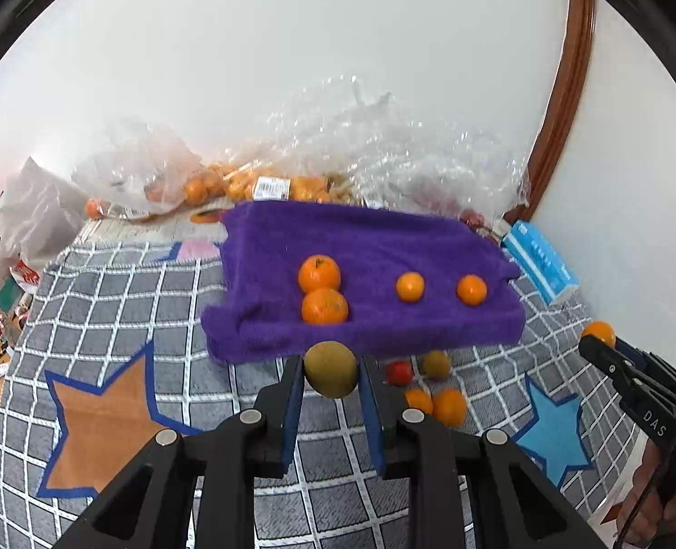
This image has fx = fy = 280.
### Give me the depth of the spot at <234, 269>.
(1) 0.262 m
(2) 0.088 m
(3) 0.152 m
1

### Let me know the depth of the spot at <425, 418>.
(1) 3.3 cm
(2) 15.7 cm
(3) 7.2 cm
3

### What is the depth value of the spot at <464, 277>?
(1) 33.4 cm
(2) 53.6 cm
1

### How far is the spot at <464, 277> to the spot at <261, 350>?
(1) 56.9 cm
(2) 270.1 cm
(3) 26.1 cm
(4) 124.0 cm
3

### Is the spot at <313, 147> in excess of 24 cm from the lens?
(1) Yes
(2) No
1

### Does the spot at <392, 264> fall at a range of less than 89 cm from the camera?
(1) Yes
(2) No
1

